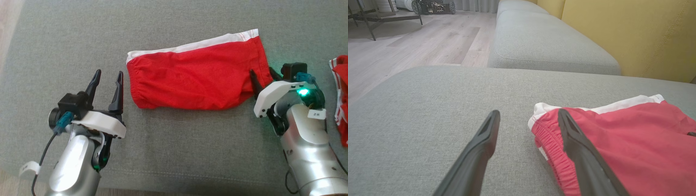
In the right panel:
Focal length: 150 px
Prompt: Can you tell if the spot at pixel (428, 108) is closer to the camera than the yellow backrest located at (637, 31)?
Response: yes

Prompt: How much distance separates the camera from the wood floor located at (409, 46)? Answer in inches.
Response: The wood floor located at (409, 46) sits 54.8 in from the camera.

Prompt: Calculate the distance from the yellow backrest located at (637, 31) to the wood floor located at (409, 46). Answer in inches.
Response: The estimated distance from the wood floor located at (409, 46) to the yellow backrest located at (637, 31) is 68.3 in.

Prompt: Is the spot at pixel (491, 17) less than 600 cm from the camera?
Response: yes

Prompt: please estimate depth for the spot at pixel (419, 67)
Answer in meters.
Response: The spot at pixel (419, 67) lies at roughly 0.390 m from the camera.

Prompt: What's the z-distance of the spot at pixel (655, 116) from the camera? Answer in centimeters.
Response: From where the picture was taken, the spot at pixel (655, 116) is about 22.3 cm away.

